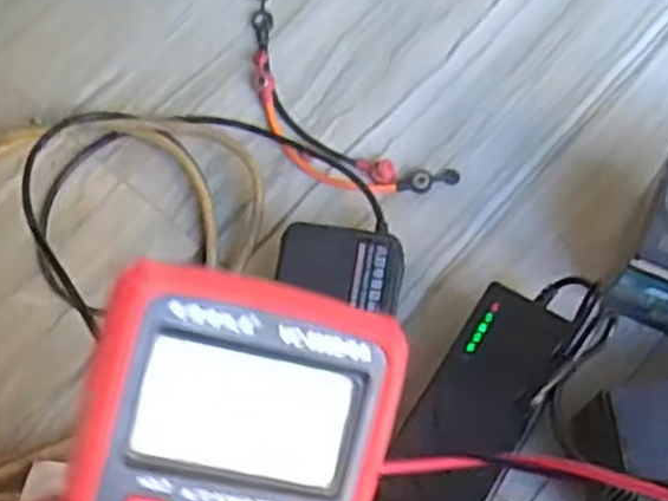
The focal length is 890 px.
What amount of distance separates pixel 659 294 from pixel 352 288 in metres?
0.200

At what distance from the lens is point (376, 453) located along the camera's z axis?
0.267 metres

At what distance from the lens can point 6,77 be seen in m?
0.730

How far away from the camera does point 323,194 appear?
0.675 m

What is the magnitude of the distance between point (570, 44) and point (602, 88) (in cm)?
4.7

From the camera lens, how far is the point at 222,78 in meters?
0.718

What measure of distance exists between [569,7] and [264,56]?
0.250 meters

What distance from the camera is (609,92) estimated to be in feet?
2.285

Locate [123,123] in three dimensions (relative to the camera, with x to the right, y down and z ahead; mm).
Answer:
(-163, -98, 691)

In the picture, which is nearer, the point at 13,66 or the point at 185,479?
the point at 185,479

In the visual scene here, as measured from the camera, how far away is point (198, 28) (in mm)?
734

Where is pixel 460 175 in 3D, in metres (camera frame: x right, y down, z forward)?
(0.096, -0.056, 0.677)

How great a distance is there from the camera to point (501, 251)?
0.654m

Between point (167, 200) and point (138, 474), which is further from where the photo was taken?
point (167, 200)

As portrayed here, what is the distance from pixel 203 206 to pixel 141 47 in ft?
0.521

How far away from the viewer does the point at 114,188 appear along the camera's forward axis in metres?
0.687

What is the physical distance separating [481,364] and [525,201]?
0.500 feet

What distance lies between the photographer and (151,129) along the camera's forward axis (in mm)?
692

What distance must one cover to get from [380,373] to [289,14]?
529mm

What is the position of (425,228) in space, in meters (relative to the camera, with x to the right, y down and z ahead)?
(0.068, -0.016, 0.663)

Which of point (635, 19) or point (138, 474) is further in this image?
point (635, 19)
